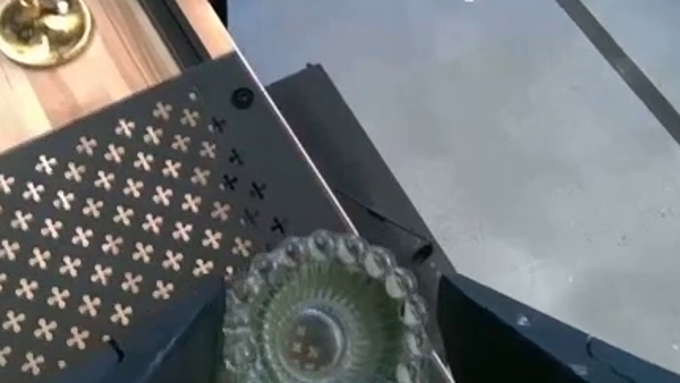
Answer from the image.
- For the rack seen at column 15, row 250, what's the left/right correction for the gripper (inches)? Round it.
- 4 in left.
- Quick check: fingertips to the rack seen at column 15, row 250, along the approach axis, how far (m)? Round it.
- Roughly 0.06 m.
